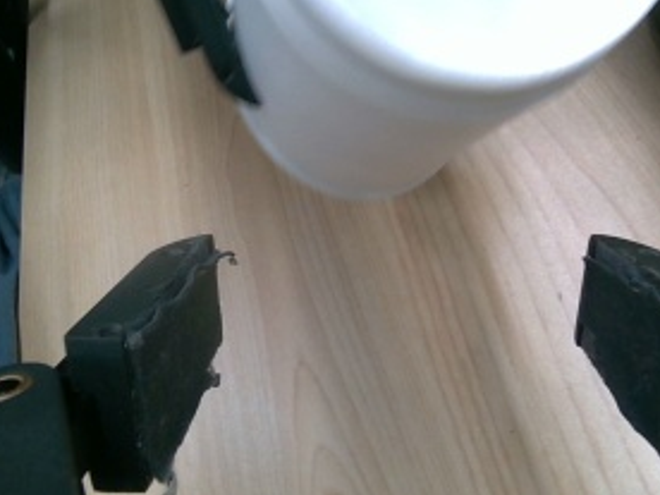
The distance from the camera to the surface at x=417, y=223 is 0.200 meters.
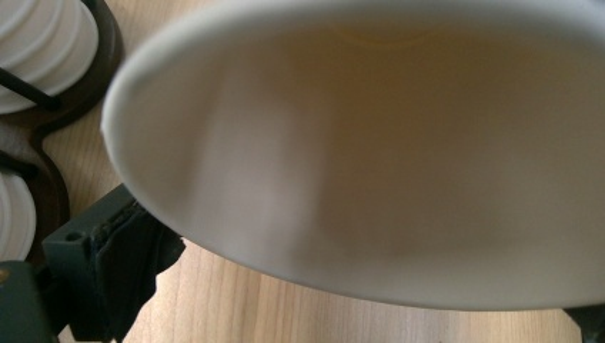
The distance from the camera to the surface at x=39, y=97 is 0.151 meters.
